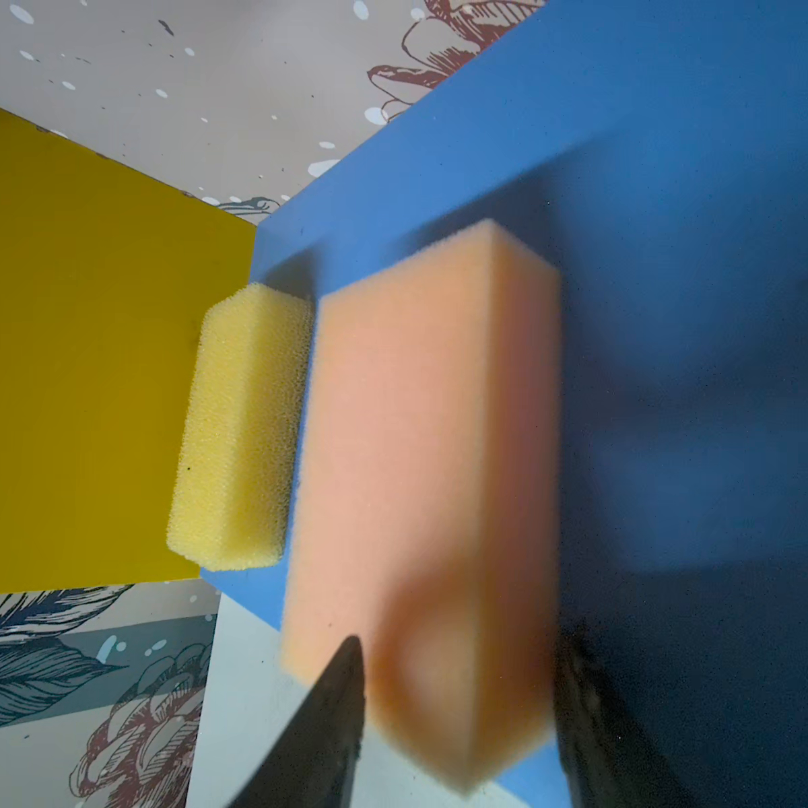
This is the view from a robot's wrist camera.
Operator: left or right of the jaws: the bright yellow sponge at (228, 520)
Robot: left
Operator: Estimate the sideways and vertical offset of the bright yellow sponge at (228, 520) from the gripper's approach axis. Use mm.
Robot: left by 90 and down by 33
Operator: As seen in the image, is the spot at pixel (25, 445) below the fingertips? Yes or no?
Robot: No
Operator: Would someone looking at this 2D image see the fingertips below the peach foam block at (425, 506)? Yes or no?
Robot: Yes
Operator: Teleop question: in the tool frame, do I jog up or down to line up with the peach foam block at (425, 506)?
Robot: up
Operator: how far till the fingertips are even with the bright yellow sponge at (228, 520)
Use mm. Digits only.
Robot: 78
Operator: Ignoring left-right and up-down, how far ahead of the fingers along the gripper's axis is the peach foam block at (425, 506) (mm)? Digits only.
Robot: 13
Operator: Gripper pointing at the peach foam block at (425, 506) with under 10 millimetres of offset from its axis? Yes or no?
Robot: No
